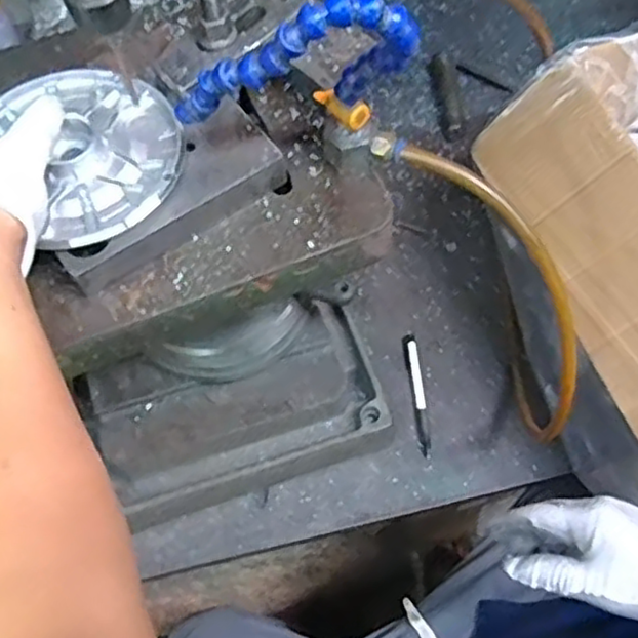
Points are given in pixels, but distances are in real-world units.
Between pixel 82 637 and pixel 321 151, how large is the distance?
1.113 ft

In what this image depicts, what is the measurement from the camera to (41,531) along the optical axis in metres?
0.29

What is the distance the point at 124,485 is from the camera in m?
0.67

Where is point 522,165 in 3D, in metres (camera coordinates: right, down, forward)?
(0.198, -0.146, 0.686)

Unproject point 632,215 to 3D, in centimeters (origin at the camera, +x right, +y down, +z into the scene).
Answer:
(27.2, -8.8, 60.4)

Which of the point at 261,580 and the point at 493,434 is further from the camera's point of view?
the point at 261,580

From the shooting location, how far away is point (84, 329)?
1.437 feet

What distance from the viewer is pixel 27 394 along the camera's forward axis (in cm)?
32.4

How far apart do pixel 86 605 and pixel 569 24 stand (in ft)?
3.51

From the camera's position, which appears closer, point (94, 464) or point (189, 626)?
point (94, 464)

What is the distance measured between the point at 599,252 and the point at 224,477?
397mm

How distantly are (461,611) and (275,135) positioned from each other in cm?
44.7

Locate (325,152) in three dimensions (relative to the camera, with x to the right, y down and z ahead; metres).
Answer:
(0.006, -0.110, 0.487)

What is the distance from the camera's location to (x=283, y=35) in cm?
34.9

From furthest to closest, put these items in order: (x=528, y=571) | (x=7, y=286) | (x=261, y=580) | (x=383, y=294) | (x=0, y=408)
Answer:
1. (x=261, y=580)
2. (x=383, y=294)
3. (x=528, y=571)
4. (x=7, y=286)
5. (x=0, y=408)

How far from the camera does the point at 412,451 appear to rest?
70.9 cm

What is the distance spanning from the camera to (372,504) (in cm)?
68.5

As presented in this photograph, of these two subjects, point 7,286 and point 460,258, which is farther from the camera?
point 460,258

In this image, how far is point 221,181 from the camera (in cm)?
45.5

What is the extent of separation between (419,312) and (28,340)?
51.3 cm

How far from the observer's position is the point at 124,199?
0.45 metres

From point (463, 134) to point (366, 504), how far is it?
0.50 meters

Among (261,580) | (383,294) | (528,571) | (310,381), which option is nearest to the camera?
(528,571)
